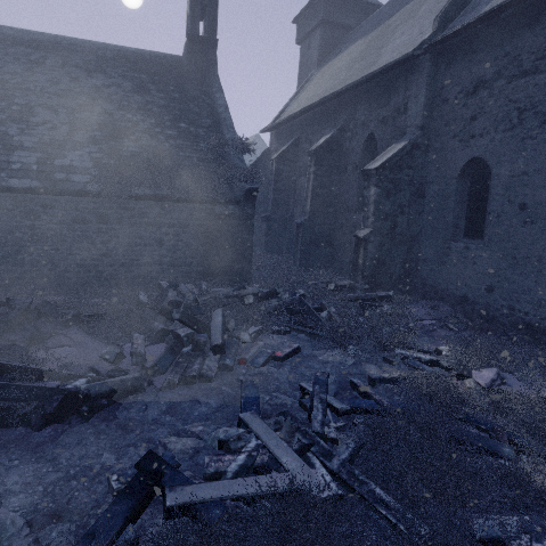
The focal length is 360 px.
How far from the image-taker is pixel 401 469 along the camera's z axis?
12.5 feet

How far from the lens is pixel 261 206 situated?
73.8ft

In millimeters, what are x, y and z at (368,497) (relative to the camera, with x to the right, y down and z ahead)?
(879, 2061, 3626)

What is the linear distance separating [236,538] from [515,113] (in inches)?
357

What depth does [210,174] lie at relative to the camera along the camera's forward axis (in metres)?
10.6

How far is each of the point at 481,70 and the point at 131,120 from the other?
10323 mm

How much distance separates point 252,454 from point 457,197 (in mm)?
8236

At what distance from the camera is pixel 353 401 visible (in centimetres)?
529

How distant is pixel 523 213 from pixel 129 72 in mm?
13955

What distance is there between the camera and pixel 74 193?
945cm

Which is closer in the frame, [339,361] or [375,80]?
[339,361]

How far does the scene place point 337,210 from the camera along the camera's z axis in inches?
558

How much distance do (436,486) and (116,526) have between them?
2743mm

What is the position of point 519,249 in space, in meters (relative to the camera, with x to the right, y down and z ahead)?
(5.17, -0.54, 7.84)

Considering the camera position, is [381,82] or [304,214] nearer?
[381,82]

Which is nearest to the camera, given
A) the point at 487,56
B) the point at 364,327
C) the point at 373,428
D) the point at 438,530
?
the point at 438,530

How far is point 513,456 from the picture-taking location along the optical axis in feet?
14.3

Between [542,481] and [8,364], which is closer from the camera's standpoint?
[542,481]

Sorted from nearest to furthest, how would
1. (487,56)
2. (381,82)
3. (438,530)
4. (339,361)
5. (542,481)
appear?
(438,530), (542,481), (339,361), (487,56), (381,82)

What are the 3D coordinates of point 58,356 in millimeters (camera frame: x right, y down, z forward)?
(-3326, 1264, 5675)

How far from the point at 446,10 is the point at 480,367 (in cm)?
924

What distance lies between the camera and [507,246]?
26.5ft

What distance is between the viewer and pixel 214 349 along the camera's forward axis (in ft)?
21.0
